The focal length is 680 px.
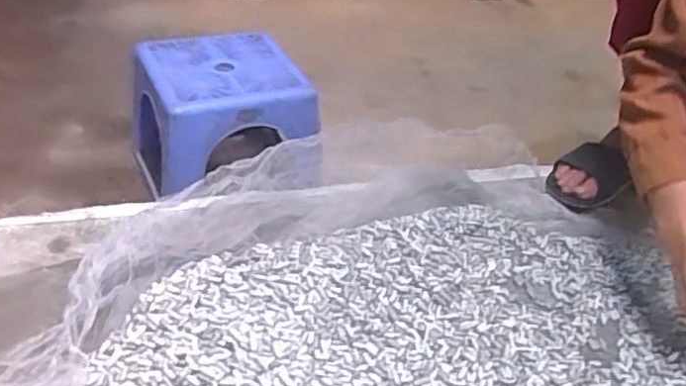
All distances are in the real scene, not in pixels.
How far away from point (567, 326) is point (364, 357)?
24.6 cm

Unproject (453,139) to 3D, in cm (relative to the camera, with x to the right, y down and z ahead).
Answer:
(14.4, -7.0, 88.6)

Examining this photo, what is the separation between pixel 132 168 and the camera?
3.672 ft

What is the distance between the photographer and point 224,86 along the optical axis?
96.3cm

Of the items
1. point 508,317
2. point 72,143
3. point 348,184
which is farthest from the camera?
point 72,143

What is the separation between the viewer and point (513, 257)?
83.7cm

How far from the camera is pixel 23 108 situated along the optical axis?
1.254 metres

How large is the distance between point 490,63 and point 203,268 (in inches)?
38.66

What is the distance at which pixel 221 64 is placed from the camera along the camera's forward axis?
1.003m

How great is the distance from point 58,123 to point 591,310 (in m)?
0.941

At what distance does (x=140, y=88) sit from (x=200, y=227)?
314 mm

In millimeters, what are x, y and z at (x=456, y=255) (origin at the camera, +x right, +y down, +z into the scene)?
(134, 74, 805)

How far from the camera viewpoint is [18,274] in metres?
0.722

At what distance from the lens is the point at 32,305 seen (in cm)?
69.4

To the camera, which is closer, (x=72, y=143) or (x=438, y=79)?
(x=72, y=143)

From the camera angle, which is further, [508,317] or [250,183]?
[250,183]

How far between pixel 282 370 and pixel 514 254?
0.372m

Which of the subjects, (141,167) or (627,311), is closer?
(627,311)

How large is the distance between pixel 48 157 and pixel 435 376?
2.535 ft

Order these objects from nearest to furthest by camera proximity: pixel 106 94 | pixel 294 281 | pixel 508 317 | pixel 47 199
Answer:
1. pixel 294 281
2. pixel 508 317
3. pixel 47 199
4. pixel 106 94

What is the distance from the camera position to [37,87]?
1.288 m

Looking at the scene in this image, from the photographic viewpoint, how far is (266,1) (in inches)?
68.66

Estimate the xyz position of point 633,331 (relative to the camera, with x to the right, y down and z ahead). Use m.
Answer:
(0.322, 0.153, 0.758)
